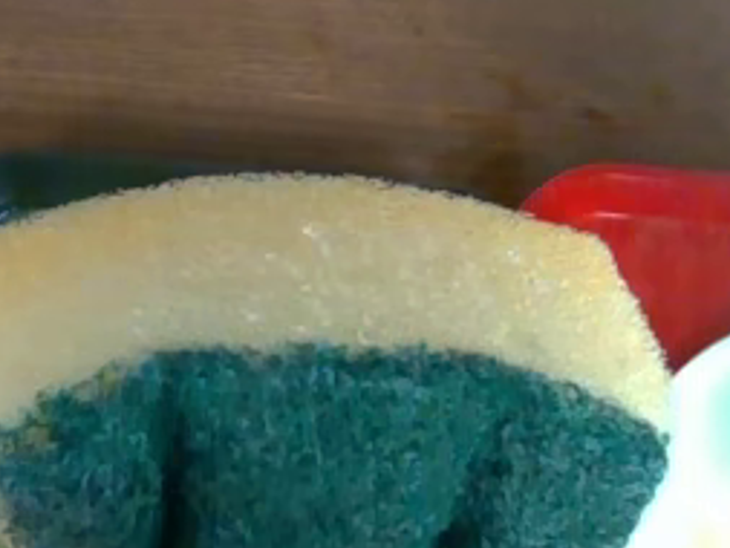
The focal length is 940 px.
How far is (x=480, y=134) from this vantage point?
0.364 m

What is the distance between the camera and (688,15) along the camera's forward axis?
1.299 feet

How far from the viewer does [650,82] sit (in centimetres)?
38.4

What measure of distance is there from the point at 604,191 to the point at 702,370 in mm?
75

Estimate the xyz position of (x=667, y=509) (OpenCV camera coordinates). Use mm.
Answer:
(109, 85, 338)

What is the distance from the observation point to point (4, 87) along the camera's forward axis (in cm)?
33.1

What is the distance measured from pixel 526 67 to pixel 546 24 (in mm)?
21

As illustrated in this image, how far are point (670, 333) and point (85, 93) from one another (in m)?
0.233

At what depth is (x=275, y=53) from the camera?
0.355 metres

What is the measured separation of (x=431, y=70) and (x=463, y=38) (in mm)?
19

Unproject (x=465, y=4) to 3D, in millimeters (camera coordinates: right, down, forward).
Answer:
(39, -105, 376)

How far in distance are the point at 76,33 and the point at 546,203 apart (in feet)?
0.602

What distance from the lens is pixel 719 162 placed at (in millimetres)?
381

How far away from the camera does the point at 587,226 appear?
0.360 m

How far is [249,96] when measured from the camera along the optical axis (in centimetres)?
34.8

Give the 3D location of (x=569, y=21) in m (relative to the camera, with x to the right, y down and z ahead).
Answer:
(0.081, -0.099, 0.384)

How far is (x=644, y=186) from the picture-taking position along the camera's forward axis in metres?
0.363
